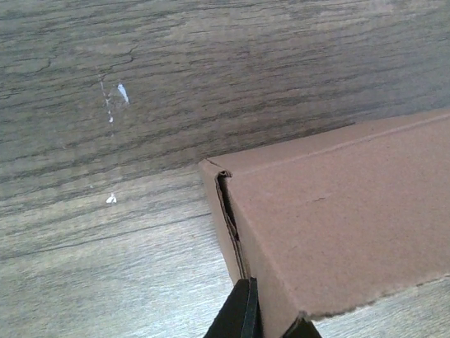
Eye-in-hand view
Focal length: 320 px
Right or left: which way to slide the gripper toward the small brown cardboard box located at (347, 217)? right
